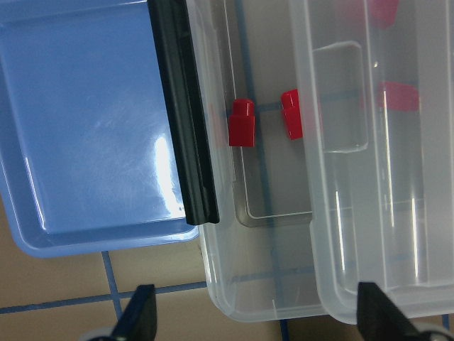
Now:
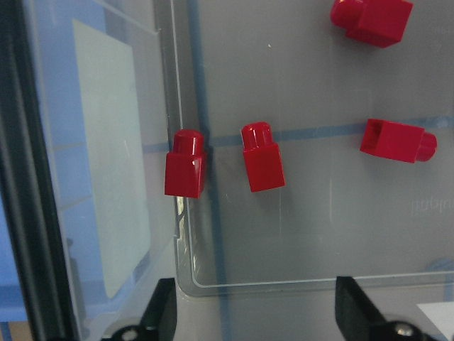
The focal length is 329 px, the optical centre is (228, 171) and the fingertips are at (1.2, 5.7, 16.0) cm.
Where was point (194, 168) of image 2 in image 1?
[249, 124]
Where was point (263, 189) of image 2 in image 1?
[299, 136]
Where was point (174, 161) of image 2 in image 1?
[235, 120]
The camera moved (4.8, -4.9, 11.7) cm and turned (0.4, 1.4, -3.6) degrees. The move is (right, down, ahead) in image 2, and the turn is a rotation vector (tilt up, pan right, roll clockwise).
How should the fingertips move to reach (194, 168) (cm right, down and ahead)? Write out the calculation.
Same point in image 1: (249, 124)
Lens distortion: small
Without the rotation = (249, 124) rotated by (-0.4, -1.4, 3.6) degrees = (244, 128)
Disparity in x = 244 - 194 = 50 px
Pixels from centre = 244 - 228 = 16 px
Depth = (focal length * move right - pixels from centre * move ahead) / disparity = (329 * 4.8 - 16 * 11.7) / 50 = (1579.2 - 187.2) / 50 = 1392 / 50 = 27.8 cm
Right of the camera = (x - centre x) * depth / focal length = (194 - 228) * 27.8 / 329 = -2.9 cm
Down from the camera = (y - centre y) * depth / focal length = (168 - 171) * 27.8 / 329 = -0.3 cm
From the fingertips = (right, down, depth) - fingertips = (-2.9, -0.3, 27.8) - (1.2, 5.7, 16.0) = (-4.1, -6.0, 11.8) cm
Is that point where the fingertips would close? no
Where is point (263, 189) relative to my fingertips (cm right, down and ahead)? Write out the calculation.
Same point in image 1: (299, 136)
Lens distortion: small
Without the rotation = (299, 136) rotated by (-0.4, -1.4, 3.6) degrees = (293, 143)
Disparity in y = 143 - 189 = -46 px
Pixels from centre = 143 - 171 = -28 px
Depth = (focal length * move down - pixels from centre * move ahead) / disparity = (329 * (-4.9) - (-28) * 11.7) / (-46) = (-1612.1 - (-327.6)) / (-46) = -1284.5 / (-46) = 27.9 cm
Right of the camera = (x - centre x) * depth / focal length = (263 - 228) * 27.9 / 329 = 3.0 cm
Down from the camera = (y - centre y) * depth / focal length = (189 - 171) * 27.9 / 329 = 1.5 cm
From the fingertips = (right, down, depth) - fingertips = (3.0, 1.5, 27.9) - (1.2, 5.7, 16.0) = (1.8, -4.2, 11.9) cm
Is that point where the fingertips would close? no
